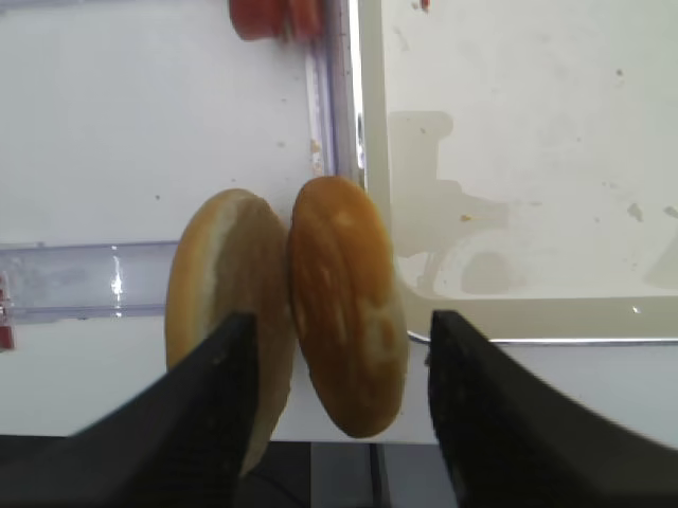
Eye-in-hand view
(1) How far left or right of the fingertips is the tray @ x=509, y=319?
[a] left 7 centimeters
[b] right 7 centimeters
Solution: [b]
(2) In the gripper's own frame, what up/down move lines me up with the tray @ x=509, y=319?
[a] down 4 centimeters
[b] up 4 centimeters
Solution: [a]
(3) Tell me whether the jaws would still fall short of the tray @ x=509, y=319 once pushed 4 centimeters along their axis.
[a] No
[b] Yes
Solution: [b]
